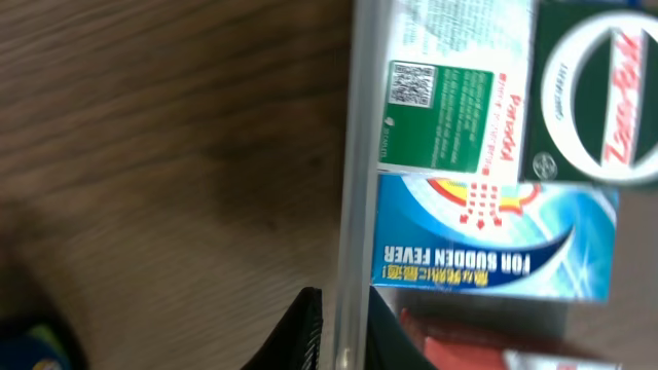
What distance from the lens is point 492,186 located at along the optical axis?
13.2 centimetres

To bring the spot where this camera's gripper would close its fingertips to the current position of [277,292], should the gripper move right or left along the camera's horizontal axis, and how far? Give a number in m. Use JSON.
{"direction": "left", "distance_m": 0.026}

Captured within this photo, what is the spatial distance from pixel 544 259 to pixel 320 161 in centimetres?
10.6

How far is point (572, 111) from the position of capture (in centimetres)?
12.1

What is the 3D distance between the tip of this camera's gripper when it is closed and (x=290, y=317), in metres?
0.024

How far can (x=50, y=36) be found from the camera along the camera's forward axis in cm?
16.0

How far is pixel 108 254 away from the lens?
0.161m

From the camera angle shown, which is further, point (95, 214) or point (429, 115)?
point (95, 214)

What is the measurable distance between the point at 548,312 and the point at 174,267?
186 mm

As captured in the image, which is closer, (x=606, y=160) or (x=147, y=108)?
(x=606, y=160)

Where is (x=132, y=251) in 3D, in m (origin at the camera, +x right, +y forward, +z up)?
(-0.097, 0.161, -0.032)

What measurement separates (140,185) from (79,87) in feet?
0.183

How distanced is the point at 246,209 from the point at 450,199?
0.309ft

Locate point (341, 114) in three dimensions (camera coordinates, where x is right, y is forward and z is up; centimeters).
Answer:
(0.5, 16.4, 3.5)

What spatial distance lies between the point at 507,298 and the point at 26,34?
0.870ft

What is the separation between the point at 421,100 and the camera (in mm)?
124

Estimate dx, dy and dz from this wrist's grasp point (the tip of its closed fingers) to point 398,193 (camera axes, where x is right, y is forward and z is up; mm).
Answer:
(28, 39, 30)

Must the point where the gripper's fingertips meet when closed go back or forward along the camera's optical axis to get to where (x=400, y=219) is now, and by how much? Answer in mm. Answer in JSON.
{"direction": "forward", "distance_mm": 40}

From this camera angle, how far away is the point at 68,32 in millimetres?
160

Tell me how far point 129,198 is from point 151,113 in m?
0.043

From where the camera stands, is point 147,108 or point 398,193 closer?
point 398,193

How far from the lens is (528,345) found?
0.496 ft

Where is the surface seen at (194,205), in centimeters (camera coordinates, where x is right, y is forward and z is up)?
(-6.7, 16.2, -0.9)

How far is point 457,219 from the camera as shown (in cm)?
13.6

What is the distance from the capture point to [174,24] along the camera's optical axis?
0.529 feet
